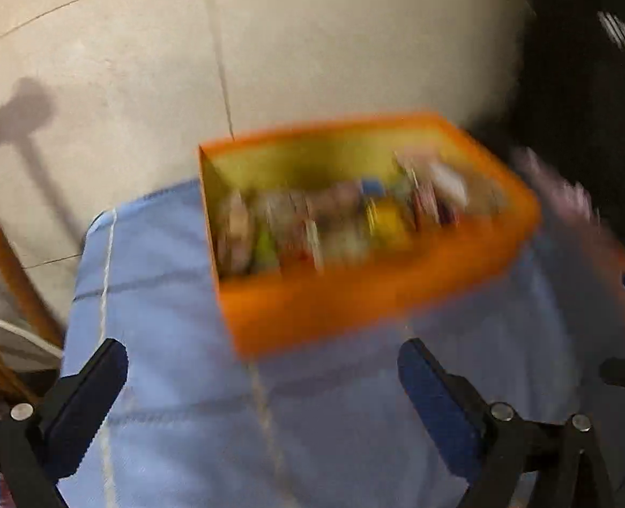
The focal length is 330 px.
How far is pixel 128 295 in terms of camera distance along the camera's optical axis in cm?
32.3

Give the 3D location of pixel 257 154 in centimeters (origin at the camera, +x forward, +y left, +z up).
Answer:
(35.4, 6.0, 11.2)

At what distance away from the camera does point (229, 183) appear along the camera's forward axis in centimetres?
36.4

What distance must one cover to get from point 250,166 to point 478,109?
0.432 meters

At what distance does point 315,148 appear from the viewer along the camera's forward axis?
1.233 ft

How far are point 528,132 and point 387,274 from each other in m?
0.463

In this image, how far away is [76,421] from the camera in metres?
0.060

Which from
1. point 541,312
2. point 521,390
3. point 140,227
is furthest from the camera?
point 140,227

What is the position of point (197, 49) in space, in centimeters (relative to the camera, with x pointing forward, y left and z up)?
(31.0, 12.3, 23.6)

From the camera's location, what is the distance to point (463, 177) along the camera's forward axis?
1.211 ft

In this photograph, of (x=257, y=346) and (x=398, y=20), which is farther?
(x=398, y=20)

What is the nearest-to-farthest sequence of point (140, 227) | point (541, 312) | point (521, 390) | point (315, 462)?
point (315, 462) → point (521, 390) → point (541, 312) → point (140, 227)

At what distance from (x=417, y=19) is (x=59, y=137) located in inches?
19.95

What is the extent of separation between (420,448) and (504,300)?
0.666ft

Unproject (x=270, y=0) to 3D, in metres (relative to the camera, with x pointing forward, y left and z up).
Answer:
(0.297, 0.036, 0.292)

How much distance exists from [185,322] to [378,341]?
19.0 centimetres

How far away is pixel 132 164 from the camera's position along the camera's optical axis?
14.70 inches

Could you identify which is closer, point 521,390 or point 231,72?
point 521,390

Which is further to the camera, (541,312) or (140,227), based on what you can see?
(140,227)

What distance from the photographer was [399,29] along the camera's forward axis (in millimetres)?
366

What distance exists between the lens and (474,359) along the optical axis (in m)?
0.290

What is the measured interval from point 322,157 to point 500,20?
0.424m

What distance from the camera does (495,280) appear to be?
361mm
